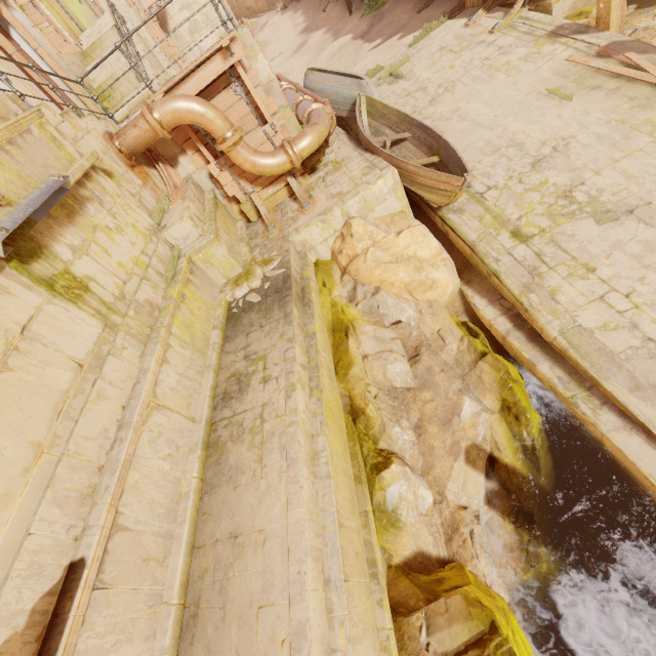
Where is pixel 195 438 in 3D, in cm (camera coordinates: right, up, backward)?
(-200, -166, -495)

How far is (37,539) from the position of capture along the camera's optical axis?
3049mm

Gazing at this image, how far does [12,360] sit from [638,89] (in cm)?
1208

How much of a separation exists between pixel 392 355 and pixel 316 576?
11.8 ft

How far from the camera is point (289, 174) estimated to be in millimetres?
8383

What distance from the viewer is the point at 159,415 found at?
4.61m

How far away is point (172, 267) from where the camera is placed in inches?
251

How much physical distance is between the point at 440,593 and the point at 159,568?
142 inches

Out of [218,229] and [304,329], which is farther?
[218,229]

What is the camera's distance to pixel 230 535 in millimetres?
3955

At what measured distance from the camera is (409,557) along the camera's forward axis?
15.9ft

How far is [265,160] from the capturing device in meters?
7.65

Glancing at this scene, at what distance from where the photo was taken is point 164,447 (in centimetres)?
447

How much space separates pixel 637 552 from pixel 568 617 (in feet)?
4.49

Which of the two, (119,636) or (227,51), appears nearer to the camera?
(119,636)

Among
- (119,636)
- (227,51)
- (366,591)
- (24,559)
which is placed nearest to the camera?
(24,559)

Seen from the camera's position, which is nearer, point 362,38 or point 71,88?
point 71,88

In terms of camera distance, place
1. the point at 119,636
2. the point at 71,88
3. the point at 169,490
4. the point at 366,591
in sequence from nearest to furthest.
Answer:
1. the point at 119,636
2. the point at 366,591
3. the point at 169,490
4. the point at 71,88

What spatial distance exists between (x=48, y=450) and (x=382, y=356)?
15.8 ft

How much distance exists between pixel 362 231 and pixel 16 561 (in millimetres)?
7056

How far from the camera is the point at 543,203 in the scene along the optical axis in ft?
22.1

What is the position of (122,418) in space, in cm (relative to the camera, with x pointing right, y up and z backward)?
(-265, -117, -423)

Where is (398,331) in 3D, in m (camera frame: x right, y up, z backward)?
(1.42, -0.07, -6.65)
